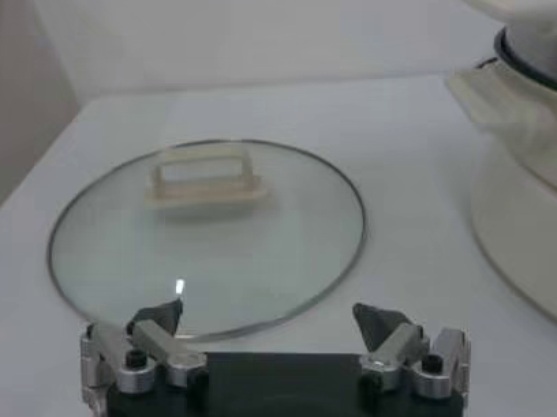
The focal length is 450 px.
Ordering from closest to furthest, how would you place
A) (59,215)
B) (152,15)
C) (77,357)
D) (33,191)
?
(77,357), (59,215), (33,191), (152,15)

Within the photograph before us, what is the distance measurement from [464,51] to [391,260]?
435mm

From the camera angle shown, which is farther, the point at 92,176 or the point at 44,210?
the point at 92,176

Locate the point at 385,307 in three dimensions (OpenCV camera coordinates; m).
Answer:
(0.074, 0.069, 0.319)

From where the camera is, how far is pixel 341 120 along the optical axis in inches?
21.76

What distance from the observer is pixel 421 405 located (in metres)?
0.14

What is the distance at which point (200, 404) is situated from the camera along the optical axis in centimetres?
13.6

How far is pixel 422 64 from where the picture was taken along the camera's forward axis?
26.00 inches

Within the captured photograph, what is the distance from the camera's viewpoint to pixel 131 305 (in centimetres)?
32.5

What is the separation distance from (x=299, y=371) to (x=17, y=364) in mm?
232

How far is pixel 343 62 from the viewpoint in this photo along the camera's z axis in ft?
2.14

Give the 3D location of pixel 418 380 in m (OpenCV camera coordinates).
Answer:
(0.045, 0.056, 0.148)

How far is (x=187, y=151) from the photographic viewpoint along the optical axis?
1.207 ft

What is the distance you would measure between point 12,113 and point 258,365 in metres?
0.70

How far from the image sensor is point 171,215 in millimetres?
411

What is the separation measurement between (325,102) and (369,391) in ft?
1.63

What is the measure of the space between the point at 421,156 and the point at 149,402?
0.41 m

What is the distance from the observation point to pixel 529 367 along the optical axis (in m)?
0.28

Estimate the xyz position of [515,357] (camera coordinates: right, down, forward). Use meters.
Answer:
(0.145, 0.091, 0.283)

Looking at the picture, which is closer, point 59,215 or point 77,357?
point 77,357

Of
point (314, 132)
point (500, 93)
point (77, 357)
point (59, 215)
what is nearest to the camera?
point (500, 93)

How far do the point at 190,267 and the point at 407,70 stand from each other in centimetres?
47.4
